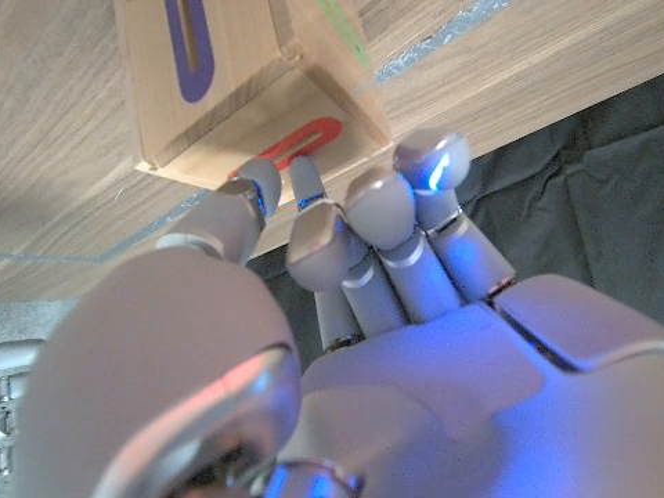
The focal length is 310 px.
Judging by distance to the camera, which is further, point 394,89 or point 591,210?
point 591,210

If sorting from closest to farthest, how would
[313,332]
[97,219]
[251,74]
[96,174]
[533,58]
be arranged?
1. [251,74]
2. [533,58]
3. [96,174]
4. [97,219]
5. [313,332]

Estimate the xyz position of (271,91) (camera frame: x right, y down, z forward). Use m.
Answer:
(-0.021, -0.052, 0.116)

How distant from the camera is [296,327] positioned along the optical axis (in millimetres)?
634

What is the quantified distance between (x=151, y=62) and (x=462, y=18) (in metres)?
0.204

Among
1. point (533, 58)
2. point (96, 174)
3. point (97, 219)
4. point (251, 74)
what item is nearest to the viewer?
point (251, 74)

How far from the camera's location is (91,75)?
0.675 feet

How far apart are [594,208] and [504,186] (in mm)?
118

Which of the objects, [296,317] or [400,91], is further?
[296,317]

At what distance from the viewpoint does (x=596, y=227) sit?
15.17 inches

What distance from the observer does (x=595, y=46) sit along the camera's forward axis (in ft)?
0.892

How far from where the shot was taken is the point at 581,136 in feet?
1.300

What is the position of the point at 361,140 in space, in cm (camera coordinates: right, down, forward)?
(1.6, -5.2, 16.0)

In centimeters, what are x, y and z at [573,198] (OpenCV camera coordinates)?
(33.9, -6.5, 40.0)

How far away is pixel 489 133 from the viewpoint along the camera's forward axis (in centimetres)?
38.2

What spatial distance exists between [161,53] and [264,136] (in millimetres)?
48

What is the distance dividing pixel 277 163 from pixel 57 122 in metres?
0.181

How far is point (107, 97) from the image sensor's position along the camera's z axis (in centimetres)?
22.3

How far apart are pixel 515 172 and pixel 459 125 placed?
158 millimetres

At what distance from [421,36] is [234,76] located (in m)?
0.175

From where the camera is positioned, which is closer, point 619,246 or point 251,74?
point 251,74

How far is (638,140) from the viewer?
14.37 inches

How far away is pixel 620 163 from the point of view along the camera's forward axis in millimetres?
374
